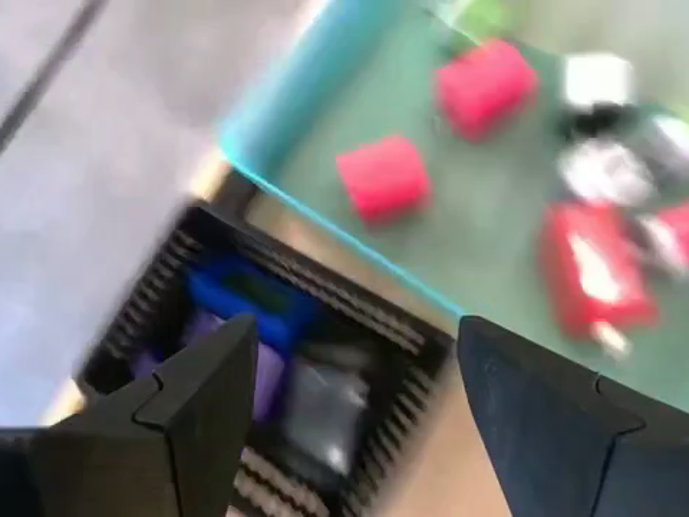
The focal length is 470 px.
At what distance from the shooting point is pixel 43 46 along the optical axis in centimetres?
143.6

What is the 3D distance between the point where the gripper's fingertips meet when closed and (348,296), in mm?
109

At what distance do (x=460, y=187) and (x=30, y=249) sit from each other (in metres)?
1.342

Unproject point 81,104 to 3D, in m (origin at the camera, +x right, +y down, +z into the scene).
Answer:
(-0.784, -0.459, 1.330)

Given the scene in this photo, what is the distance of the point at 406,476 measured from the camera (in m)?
0.236

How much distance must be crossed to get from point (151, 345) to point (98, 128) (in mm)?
1289

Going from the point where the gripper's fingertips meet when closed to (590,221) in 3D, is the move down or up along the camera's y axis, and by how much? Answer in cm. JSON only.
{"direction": "up", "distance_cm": 3.6}

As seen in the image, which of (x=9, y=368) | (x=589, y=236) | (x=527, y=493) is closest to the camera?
(x=527, y=493)

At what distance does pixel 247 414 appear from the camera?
3.62 inches

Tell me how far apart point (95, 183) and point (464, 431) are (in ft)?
4.263

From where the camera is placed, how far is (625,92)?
0.791 feet

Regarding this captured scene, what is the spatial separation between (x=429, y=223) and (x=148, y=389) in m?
0.217

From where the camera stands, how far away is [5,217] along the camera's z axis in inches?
50.02

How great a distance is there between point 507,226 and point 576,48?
11.8 cm

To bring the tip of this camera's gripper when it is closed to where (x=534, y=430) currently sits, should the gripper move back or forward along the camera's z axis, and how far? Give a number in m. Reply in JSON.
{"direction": "back", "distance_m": 0.032}

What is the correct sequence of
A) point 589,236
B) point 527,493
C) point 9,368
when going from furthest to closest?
point 9,368
point 589,236
point 527,493

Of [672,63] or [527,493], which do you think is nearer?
[527,493]

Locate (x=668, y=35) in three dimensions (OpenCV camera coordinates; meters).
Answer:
(0.184, -0.127, 0.275)

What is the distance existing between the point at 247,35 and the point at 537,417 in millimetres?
1420

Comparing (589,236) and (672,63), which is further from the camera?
(672,63)

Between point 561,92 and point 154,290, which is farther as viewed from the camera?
point 561,92

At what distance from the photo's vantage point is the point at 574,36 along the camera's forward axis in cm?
28.3

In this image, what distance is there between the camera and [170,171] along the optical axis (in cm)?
122.2

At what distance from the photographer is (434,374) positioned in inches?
8.52

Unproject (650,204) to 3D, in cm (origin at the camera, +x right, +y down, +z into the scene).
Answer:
(15.7, -2.8, 24.7)

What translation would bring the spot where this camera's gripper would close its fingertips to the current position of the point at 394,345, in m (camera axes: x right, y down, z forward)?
(0.022, 0.025, 0.130)

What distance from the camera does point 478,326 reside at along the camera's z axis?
10.0 centimetres
